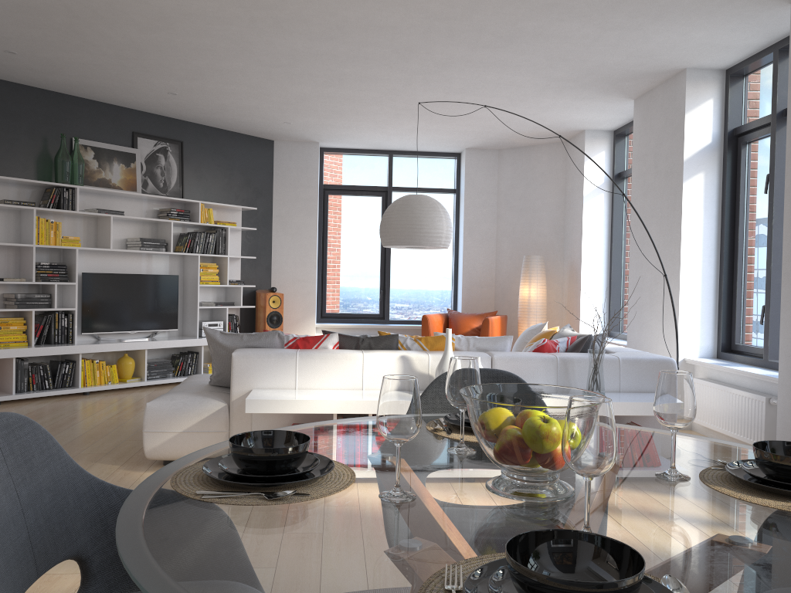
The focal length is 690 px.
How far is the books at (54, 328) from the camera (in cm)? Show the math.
Edges: (54, 311), (54, 344)
Real size ~ 32.5 cm
Apparent size = 344 - 311 = 33 px
Distance = focal length * real size / apparent size = 690 * 32.5 / 33 = 679.5 cm
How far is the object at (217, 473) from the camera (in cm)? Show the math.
Edges: (202, 470), (331, 468)
Real size ~ 25.5 cm
Apparent size = sqrt((331 - 202)**2 + (470 - 468)**2) = 129 px
Distance = focal length * real size / apparent size = 690 * 25.5 / 129 = 136.4 cm
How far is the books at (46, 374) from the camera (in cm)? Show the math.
Edges: (44, 363), (48, 389)
Real size ~ 25.9 cm
Apparent size = sqrt((48 - 44)**2 + (389 - 363)**2) = 26 px
Distance = focal length * real size / apparent size = 690 * 25.9 / 26 = 687.3 cm
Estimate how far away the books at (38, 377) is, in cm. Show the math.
Edges: (35, 363), (38, 390)
Real size ~ 26.3 cm
Apparent size = sqrt((38 - 35)**2 + (390 - 363)**2) = 27 px
Distance = focal length * real size / apparent size = 690 * 26.3 / 27 = 672.1 cm
